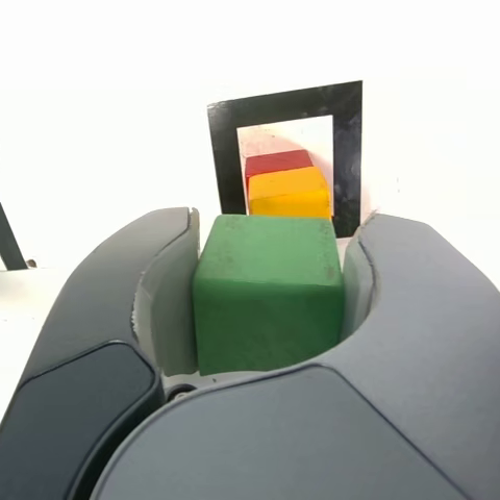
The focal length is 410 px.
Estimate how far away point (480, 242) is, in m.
0.28
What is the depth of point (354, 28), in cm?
23.6
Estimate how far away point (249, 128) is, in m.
0.27
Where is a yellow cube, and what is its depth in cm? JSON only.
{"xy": [294, 193], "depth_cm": 20.7}
